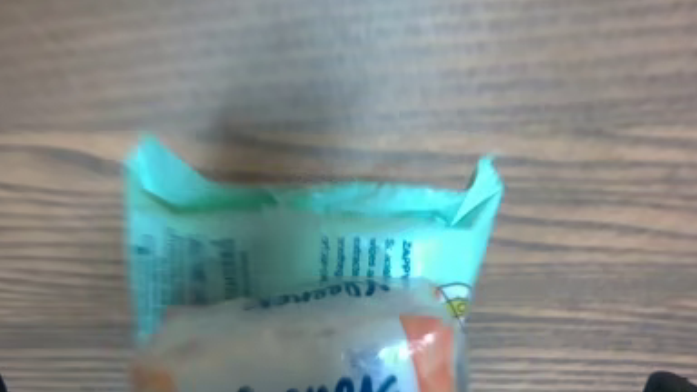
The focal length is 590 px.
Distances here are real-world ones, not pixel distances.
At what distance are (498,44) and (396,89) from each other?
41mm

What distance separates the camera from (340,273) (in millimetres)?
110

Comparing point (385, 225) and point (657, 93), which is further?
point (657, 93)

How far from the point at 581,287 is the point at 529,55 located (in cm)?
9.2

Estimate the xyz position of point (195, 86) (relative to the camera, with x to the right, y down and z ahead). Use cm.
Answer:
(-5.6, -4.0, 21.3)

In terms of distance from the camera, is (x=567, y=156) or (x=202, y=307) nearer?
(x=202, y=307)

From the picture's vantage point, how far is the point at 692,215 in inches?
9.25

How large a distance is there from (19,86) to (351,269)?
0.165 meters

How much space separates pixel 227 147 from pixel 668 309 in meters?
0.183

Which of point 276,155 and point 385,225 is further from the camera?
point 276,155

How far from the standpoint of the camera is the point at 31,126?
0.210 meters

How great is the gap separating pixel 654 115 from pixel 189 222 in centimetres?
19.2

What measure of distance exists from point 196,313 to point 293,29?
140mm

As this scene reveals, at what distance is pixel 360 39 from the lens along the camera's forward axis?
21.7 centimetres

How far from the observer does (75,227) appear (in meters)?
0.215

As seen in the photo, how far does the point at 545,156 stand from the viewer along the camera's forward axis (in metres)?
0.228

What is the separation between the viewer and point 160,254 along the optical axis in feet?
0.366

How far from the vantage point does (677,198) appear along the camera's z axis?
0.234m

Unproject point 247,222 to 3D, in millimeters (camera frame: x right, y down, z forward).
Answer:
(-19, 5, 110)

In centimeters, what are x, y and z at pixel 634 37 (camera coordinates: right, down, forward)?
(10.7, -6.0, 22.6)

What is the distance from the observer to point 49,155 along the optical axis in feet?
0.693
